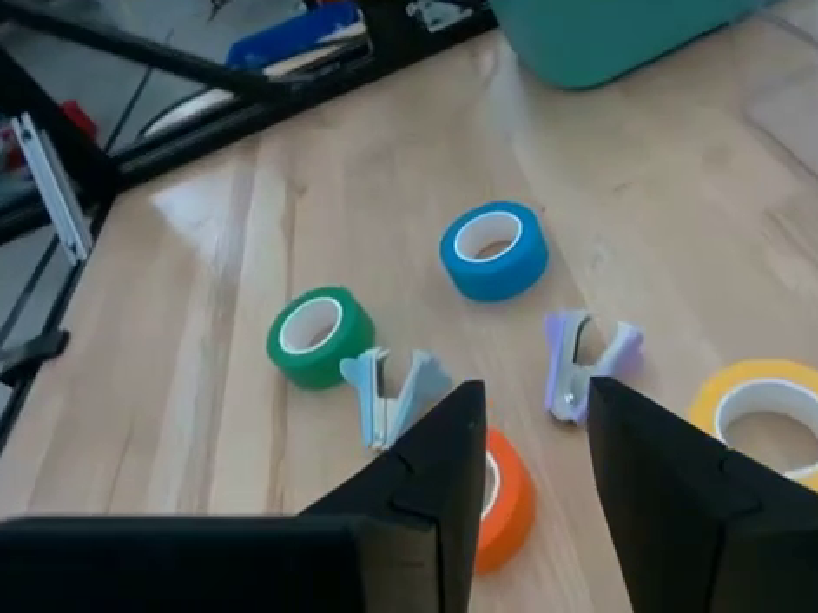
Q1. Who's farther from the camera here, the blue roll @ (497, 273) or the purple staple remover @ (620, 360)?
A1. blue roll

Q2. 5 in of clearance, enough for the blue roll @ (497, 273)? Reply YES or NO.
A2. YES

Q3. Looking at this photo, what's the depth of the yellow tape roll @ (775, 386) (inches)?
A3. 9.0

